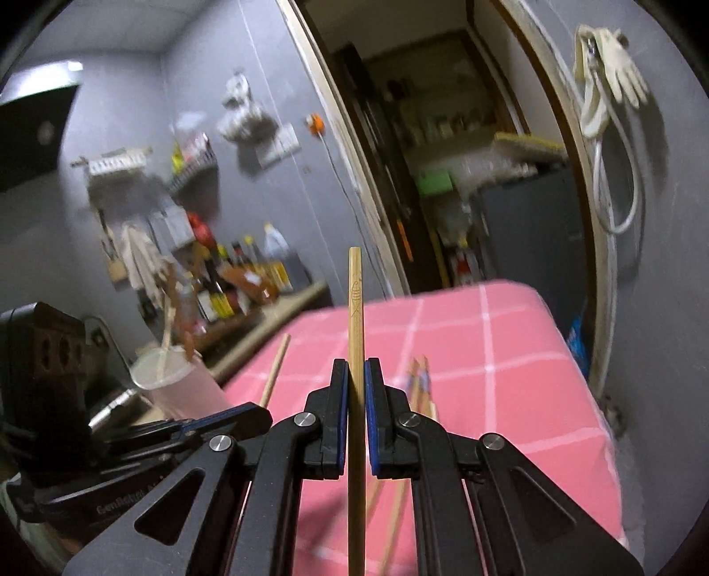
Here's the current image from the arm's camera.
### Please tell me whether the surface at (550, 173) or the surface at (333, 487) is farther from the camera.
The surface at (550, 173) is deeper.

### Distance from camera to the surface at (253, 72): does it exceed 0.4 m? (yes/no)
Yes

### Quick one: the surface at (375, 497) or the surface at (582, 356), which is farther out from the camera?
It would be the surface at (582, 356).

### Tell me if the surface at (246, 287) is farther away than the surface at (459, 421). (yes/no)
Yes

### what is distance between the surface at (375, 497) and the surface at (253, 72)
Roughly 1.172 m in a straight line.

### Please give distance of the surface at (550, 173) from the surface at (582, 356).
Around 0.770 m.

